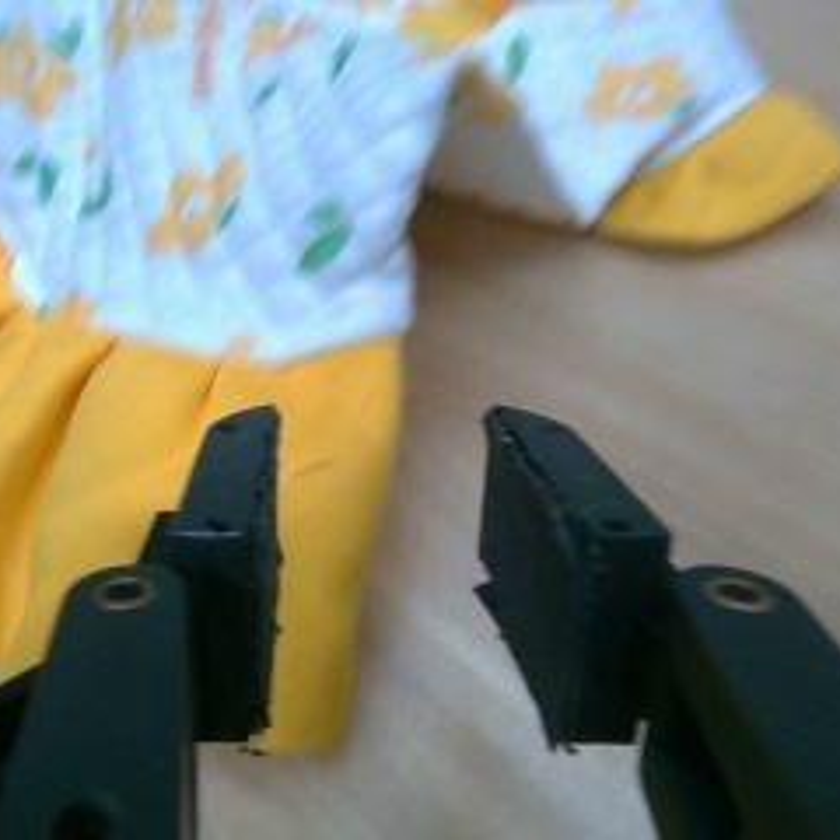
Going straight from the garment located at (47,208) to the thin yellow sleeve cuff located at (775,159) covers 19.4 centimeters.
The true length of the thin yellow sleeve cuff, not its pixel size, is 5.6 centimeters.
